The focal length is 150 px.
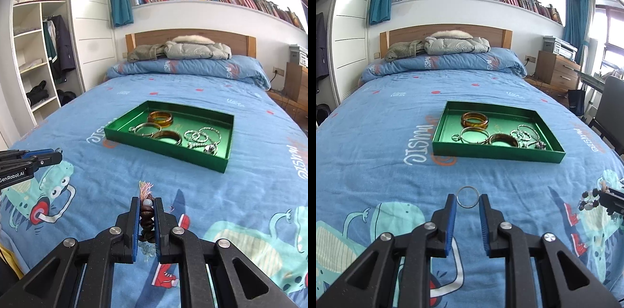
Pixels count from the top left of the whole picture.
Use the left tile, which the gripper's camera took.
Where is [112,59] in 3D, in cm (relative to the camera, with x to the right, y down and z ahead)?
(-54.5, -129.5, 167.4)

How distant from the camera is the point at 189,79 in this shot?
973 mm

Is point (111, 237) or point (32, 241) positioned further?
point (32, 241)

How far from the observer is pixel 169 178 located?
0.263m

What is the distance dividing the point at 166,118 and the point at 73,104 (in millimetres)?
634

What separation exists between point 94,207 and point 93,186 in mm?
47

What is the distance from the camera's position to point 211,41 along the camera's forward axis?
1.104 m

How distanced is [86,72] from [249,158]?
1.689 meters

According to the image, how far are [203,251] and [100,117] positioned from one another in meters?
0.537

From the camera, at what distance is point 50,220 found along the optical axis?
0.211 m

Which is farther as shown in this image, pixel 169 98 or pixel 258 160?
pixel 169 98

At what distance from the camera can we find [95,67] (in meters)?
1.445

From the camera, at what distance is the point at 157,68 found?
1200 mm

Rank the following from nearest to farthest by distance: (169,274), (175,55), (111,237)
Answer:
(111,237), (169,274), (175,55)

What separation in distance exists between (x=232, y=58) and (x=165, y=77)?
2.298ft

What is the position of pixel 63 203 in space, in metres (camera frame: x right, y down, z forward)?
(-0.175, 0.095, 0.240)

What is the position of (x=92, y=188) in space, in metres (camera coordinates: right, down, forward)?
(-0.117, 0.065, 0.262)

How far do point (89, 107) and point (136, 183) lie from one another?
545mm

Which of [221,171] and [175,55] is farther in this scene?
[175,55]

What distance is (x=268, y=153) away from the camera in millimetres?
295

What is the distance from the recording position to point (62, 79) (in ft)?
4.058

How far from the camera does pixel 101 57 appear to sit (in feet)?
4.870

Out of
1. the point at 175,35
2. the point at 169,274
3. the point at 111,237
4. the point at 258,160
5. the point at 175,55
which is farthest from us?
the point at 175,35
